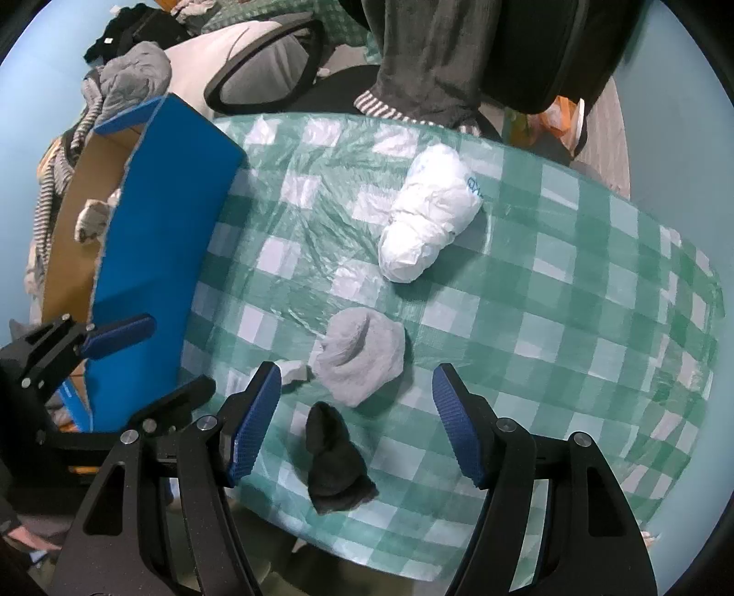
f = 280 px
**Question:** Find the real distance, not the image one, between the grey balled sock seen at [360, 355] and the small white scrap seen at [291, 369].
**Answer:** 6.5 centimeters.

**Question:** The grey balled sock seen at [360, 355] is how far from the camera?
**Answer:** 16.1 centimeters.

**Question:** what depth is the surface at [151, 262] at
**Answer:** 18.5 centimeters.

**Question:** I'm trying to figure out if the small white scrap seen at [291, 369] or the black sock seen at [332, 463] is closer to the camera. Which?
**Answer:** The black sock.

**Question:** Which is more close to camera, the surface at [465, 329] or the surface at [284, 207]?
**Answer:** The surface at [465, 329].

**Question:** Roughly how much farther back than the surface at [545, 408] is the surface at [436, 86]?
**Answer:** 21.4 centimeters.

